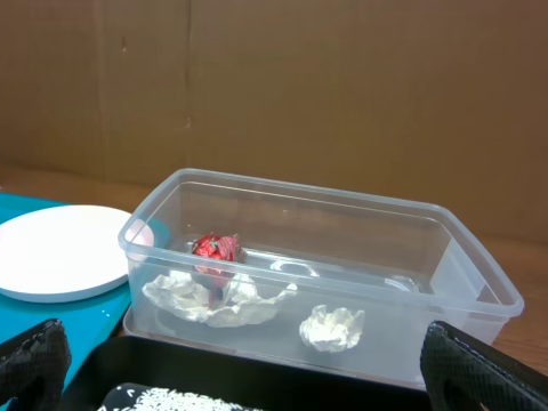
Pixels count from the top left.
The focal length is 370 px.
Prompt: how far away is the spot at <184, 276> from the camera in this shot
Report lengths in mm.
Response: 294 millimeters

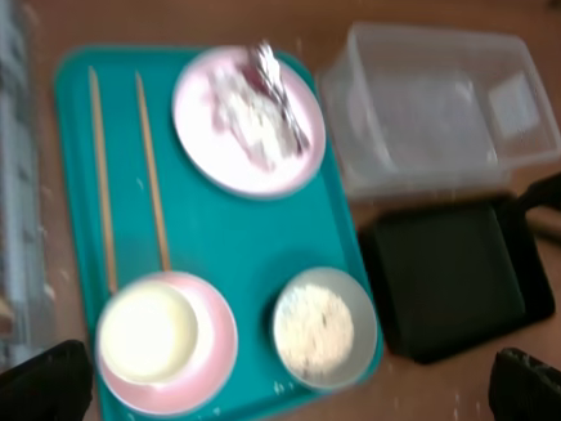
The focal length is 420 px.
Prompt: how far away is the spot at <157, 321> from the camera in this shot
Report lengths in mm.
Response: 331 millimeters

